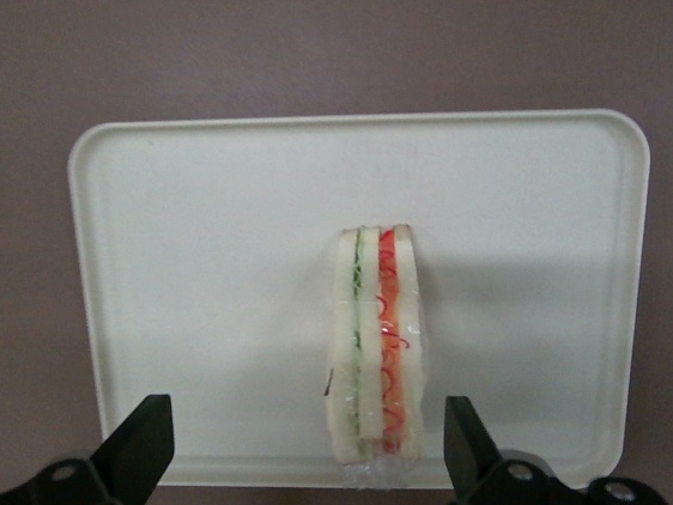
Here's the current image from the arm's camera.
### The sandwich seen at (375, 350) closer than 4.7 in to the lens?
nope

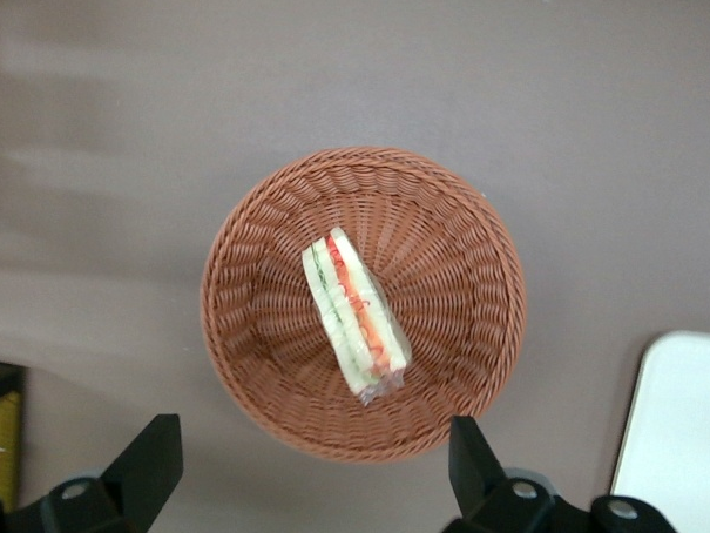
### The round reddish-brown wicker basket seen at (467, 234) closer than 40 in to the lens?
yep

